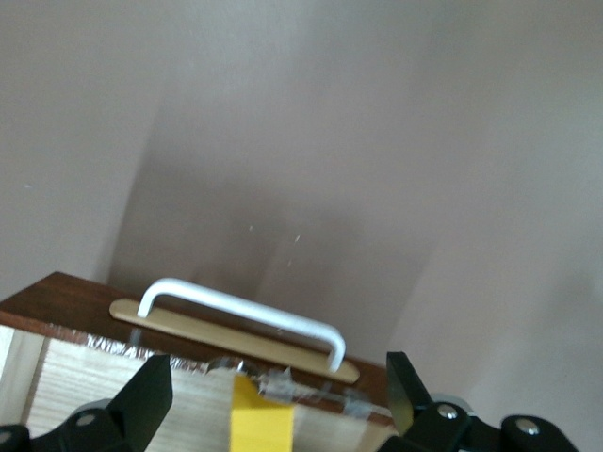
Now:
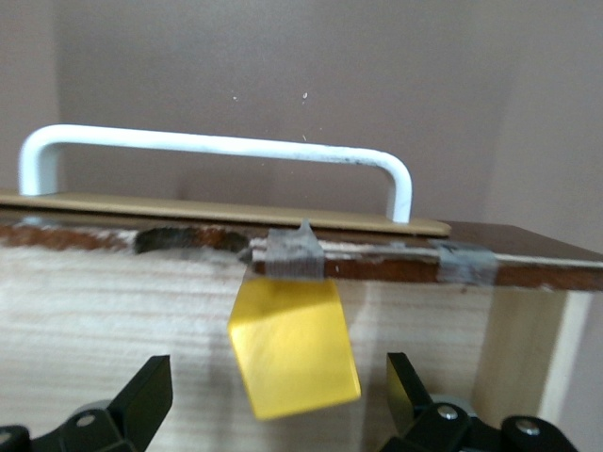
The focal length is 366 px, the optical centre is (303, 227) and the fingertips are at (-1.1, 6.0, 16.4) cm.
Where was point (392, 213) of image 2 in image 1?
[330, 364]
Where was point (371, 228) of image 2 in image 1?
[318, 372]
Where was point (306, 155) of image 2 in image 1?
[295, 329]
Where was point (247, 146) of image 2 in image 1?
[266, 316]
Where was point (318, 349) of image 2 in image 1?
[274, 430]
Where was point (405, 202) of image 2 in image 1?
[338, 361]
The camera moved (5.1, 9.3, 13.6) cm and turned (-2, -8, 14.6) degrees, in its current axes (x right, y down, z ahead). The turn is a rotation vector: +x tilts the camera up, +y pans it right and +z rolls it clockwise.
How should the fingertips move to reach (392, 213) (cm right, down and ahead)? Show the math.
Match in image 1: (330, 364)
Lens distortion: small
Without the rotation = (330, 364) rotated by (2, 8, -14.6) degrees = (414, 335)
Shift in y = 335 - 213 = 122 px
Pixels from centre = 335 - 227 = 108 px
Depth = (focal length * move down - pixels from centre * move ahead) / shift = (366 * 9.3 - 108 * 13.6) / 122 = (3403.8 - 1468.8) / 122 = 1935 / 122 = 15.9 cm
Right of the camera = (x - centre x) * depth / focal length = (392 - 303) * 15.9 / 366 = 3.9 cm
Down from the camera = (y - centre y) * depth / focal length = (213 - 227) * 15.9 / 366 = -0.6 cm
From the fingertips = (right, down, depth) - fingertips = (3.9, -0.6, 15.9) - (-1.1, 6.0, 16.4) = (5.0, -6.6, -0.5) cm
Would closing now pinch that exact spot? no
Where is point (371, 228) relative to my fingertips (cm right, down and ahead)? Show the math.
Match in image 1: (318, 372)
Lens distortion: small
Without the rotation = (318, 372) rotated by (2, 8, -14.6) degrees = (404, 346)
Shift in y = 346 - 228 = 118 px
Pixels from centre = 346 - 227 = 119 px
Depth = (focal length * move down - pixels from centre * move ahead) / shift = (366 * 9.3 - 119 * 13.6) / 118 = (3403.8 - 1618.4) / 118 = 1785.4 / 118 = 15.1 cm
Right of the camera = (x - centre x) * depth / focal length = (371 - 303) * 15.1 / 366 = 2.8 cm
Down from the camera = (y - centre y) * depth / focal length = (228 - 227) * 15.1 / 366 = 0.0 cm
From the fingertips = (right, down, depth) - fingertips = (2.8, 0.0, 15.1) - (-1.1, 6.0, 16.4) = (3.9, -6.0, -1.3) cm
Would closing now pinch that exact spot? no
